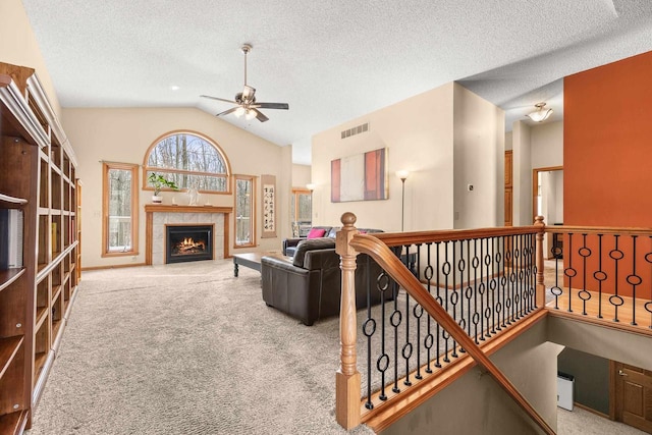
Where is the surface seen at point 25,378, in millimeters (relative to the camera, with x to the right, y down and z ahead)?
(-1505, 808, 1559)

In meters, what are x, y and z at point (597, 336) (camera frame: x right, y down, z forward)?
(2.65, 1.16, 3.03)

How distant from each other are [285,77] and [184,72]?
1740 millimetres

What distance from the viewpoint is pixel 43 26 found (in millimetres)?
3680

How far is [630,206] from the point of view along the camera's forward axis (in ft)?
12.0

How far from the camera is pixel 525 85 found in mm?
4520

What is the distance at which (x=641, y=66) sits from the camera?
11.7 ft

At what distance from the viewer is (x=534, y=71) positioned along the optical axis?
4129 mm

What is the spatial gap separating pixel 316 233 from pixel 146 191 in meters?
3.86

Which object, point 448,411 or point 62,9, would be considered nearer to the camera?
point 448,411

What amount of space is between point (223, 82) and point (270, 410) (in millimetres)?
5474

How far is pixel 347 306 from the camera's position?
158cm

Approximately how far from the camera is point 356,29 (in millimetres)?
3607

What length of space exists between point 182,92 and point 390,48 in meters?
4.31

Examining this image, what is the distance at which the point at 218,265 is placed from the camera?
21.9ft

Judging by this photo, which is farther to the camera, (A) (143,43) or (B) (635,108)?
(A) (143,43)

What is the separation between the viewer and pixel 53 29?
3.73 m

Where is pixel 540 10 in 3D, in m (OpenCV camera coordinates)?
(2.08, -2.00, 3.01)

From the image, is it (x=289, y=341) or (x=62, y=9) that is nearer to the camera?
(x=289, y=341)

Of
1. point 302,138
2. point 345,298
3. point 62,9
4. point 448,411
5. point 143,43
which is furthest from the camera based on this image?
point 302,138

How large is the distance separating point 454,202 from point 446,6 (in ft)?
8.19

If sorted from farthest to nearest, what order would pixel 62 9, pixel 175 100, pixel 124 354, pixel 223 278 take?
pixel 175 100
pixel 223 278
pixel 62 9
pixel 124 354

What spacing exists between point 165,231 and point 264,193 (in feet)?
8.56
